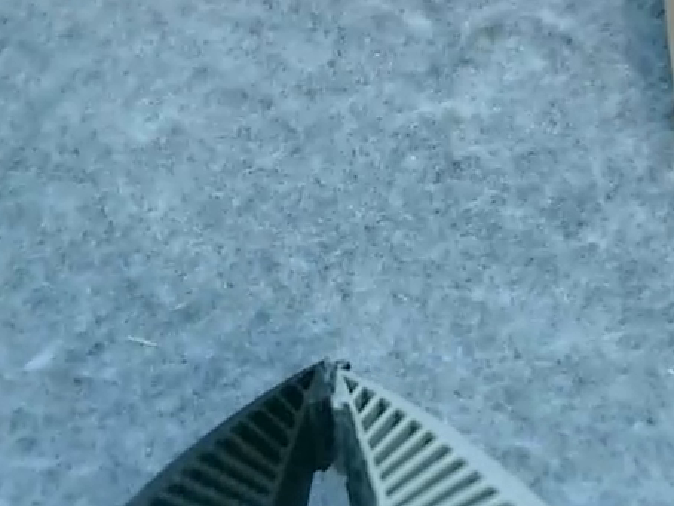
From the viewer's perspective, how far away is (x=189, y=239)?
146 millimetres

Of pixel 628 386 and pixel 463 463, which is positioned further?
pixel 628 386

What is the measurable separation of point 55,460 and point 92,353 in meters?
0.024

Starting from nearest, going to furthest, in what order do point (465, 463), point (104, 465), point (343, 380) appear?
point (465, 463) → point (343, 380) → point (104, 465)

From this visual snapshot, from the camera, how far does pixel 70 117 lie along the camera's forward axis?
156 millimetres

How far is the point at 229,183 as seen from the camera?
0.478 feet

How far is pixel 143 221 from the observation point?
14.9 centimetres

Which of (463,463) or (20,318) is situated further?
(20,318)

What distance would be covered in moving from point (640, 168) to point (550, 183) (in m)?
0.017

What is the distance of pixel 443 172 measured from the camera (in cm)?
13.7

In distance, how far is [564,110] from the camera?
133 mm

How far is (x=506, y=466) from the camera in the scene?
12.6 cm

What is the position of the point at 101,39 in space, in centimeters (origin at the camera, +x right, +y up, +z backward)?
(-5.3, 4.8, -15.6)

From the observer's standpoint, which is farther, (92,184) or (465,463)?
(92,184)

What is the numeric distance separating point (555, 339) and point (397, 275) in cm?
3.4

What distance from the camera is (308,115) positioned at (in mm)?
144

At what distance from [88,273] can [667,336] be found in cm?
12.0

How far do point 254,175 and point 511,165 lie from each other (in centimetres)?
5.4

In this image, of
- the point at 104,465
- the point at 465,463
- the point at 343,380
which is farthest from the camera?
the point at 104,465

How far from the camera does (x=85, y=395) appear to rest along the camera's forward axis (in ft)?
0.481

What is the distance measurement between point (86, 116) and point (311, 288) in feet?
0.212

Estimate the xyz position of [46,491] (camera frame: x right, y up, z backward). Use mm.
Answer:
(-62, -51, -146)

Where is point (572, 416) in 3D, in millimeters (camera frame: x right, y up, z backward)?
(45, -31, -124)
